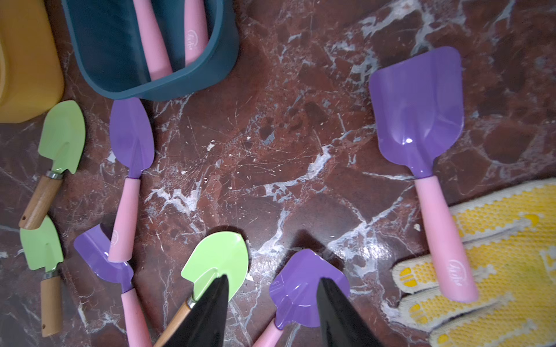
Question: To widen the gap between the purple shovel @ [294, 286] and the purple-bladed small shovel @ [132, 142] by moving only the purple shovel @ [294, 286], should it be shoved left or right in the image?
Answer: Right

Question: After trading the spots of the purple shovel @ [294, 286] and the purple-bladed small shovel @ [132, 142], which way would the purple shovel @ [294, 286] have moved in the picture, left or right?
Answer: Left

